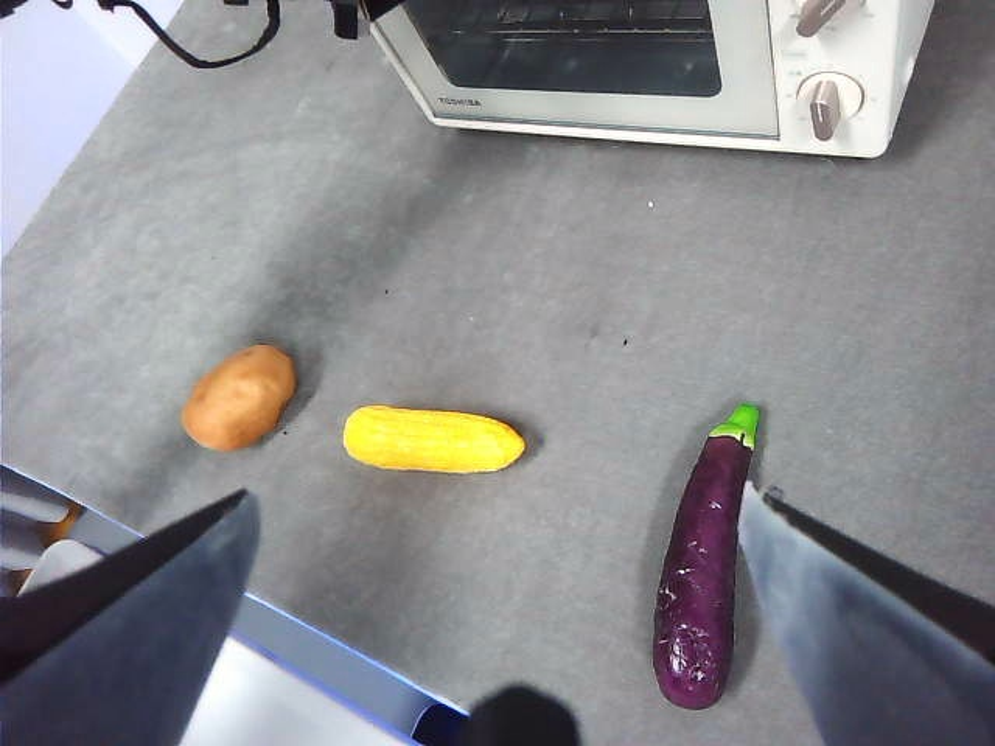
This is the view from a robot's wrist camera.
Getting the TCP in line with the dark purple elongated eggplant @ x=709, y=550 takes 104mm right and 149mm down.
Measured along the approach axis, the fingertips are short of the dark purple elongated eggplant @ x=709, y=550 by 204mm.
